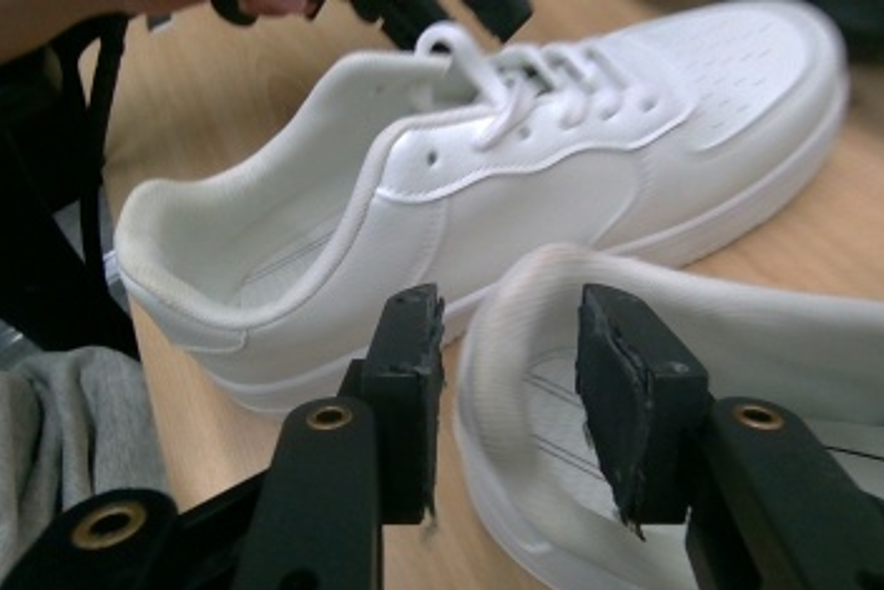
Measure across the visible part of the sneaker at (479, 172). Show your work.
Actual size ≈ 25.7 cm
Opposite edges: (137, 301), (838, 39)
Size in pixels = √((838 - 137)² + (301 - 39)²) = 748 px
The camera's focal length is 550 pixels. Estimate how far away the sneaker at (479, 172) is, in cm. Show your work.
Distance = focal length · actual size / size in pixels = 550 · 25.7 / 748 = 18.9 cm
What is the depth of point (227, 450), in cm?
23.4
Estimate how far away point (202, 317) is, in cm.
16.6
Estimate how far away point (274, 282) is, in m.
0.219
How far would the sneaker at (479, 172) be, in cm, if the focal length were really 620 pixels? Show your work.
Distance = focal length · actual size / size in pixels = 620 · 25.7 / 748 = 21.3 cm
